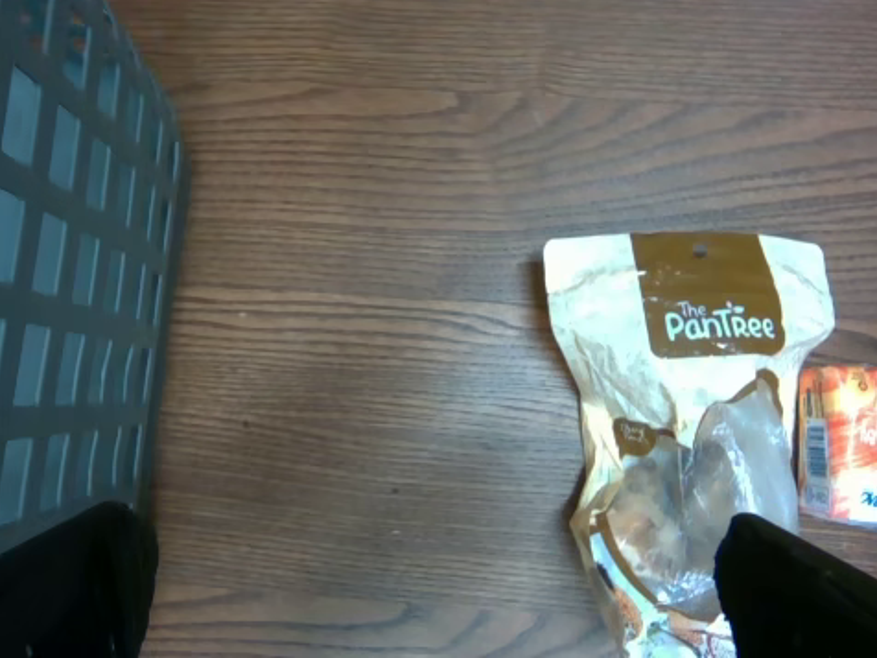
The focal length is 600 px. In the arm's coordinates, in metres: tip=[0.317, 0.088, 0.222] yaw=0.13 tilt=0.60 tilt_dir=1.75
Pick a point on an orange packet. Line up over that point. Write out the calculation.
Orange packet: pixel (866, 443)
Spot straight below the gripper: (440, 451)
Error right in the image ≈ 0.209 m
Error up in the image ≈ 0.008 m
Image right, in the arm's axes = (cos(yaw), sin(yaw)) = (cos(0.13), sin(0.13)) = (0.992, 0.130)
Image up, in the arm's axes = (-sin(yaw), cos(yaw)) = (-0.130, 0.992)
Move = error right × image right + error up × image up = 0.209 × (0.992, 0.130) + 0.008 × (-0.130, 0.992) = (0.206, 0.035) m
Goal = tip + move = (0.317, 0.088) + (0.206, 0.035) = (0.523, 0.123) m
Length of the move = √(0.206² + 0.035²) = 0.209 m
Lined up already (within 0.02 m)? 0.209 ≥ 0.02, so no
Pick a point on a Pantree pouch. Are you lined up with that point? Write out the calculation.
Pantree pouch: pixel (691, 314)
Spot straight below the gripper: (440, 451)
Error right in the image ≈ 0.119 m
Error up in the image ≈ 0.067 m
Image right, in the arm's axes = (cos(yaw), sin(yaw)) = (cos(0.13), sin(0.13)) = (0.992, 0.130)
Image up, in the arm's axes = (-sin(yaw), cos(yaw)) = (-0.130, 0.992)
Move = error right × image right + error up × image up = 0.119 × (0.992, 0.130) + 0.067 × (-0.130, 0.992) = (0.109, 0.082) m
Goal = tip + move = (0.317, 0.088) + (0.109, 0.082) = (0.426, 0.170) m
Length of the move = √(0.109² + 0.082²) = 0.136 m
Lined up (within 0.02 m)? 0.136 ≥ 0.02, so no
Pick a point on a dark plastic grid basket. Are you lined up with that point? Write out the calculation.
Dark plastic grid basket: pixel (15, 170)
Spot straight below the gripper: (440, 451)
Error right in the image ≈ -0.125 m
Error up in the image ≈ 0.089 m
Image right, in the arm's axes = (cos(yaw), sin(yaw)) = (cos(0.13), sin(0.13)) = (0.992, 0.130)
Image up, in the arm's axes = (-sin(yaw), cos(yaw)) = (-0.130, 0.992)
Move = error right × image right + error up × image up = -0.125 × (0.992, 0.130) + 0.089 × (-0.130, 0.992) = (-0.136, 0.072) m
Goal = tip + move = (0.317, 0.088) + (-0.136, 0.072) = (0.181, 0.160) m
Length of the move = √((-0.136)² + 0.072²) = 0.154 m
Lined up (within 0.02 m)? 0.154 ≥ 0.02, so no
